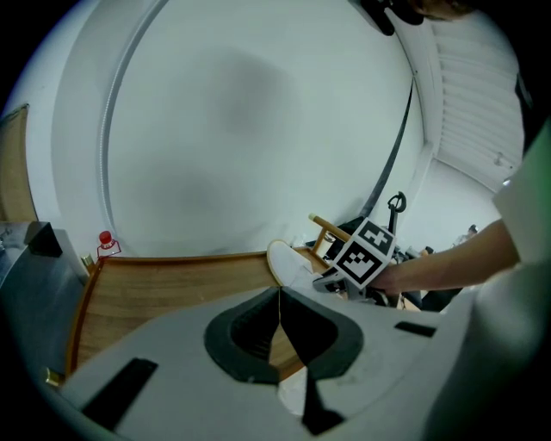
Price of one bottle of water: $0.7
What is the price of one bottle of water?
$0.7
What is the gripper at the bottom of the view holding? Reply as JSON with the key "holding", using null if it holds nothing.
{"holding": null}
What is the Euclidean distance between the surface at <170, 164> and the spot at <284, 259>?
They're about 41.5 cm apart.
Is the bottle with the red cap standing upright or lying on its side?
Standing upright
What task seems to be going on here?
Handling items with hand-held grippers
